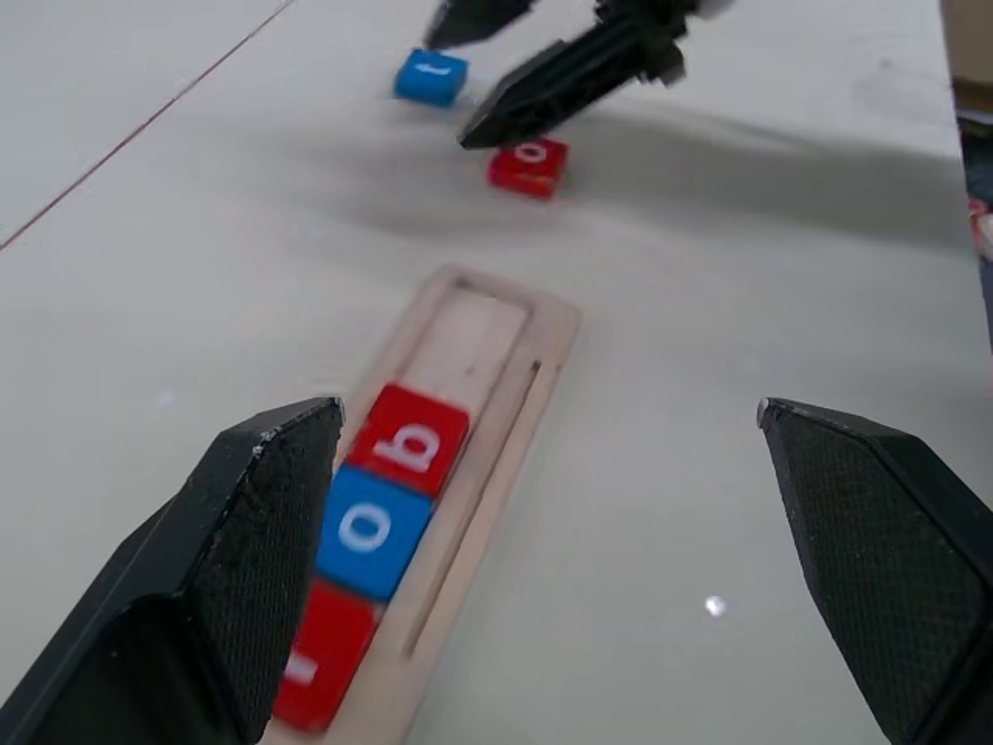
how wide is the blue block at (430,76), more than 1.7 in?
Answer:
no
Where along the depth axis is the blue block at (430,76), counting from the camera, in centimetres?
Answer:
28.9 cm or so.
